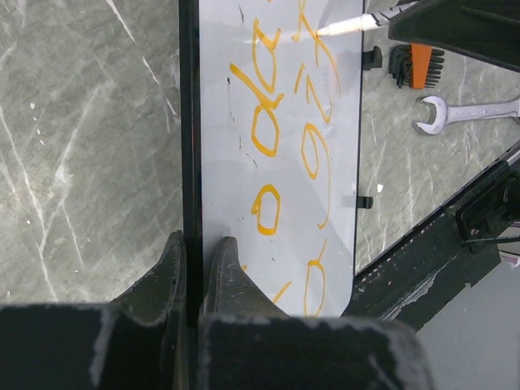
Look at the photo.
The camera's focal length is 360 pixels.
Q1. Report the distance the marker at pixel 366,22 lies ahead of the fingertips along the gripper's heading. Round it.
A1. 0.14 m

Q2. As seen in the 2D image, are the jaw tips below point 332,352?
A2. no

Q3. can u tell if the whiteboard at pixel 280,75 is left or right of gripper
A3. right

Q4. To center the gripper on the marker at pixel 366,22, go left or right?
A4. right

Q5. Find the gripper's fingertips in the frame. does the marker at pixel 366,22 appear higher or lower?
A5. higher

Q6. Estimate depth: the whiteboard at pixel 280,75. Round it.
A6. 0.18 m

